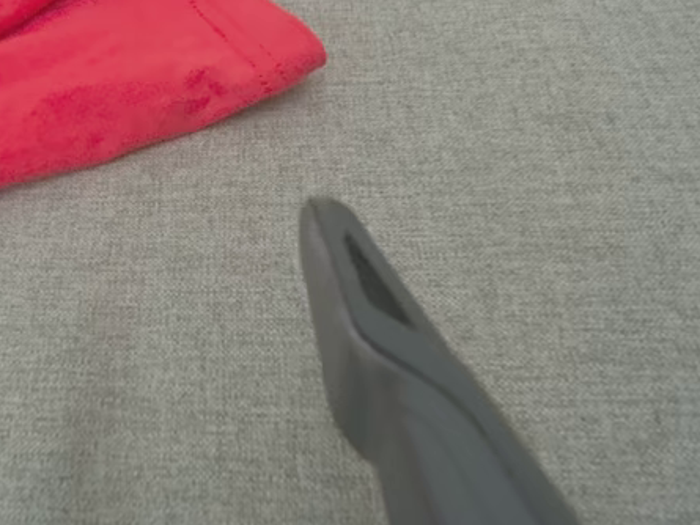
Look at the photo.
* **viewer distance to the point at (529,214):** 19 centimetres
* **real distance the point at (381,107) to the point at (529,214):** 5 centimetres
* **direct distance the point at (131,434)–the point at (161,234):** 5 centimetres
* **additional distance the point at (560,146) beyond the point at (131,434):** 5 centimetres
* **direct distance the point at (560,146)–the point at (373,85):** 5 centimetres
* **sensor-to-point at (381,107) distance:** 20 centimetres
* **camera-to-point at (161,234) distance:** 18 centimetres
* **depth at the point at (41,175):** 18 centimetres
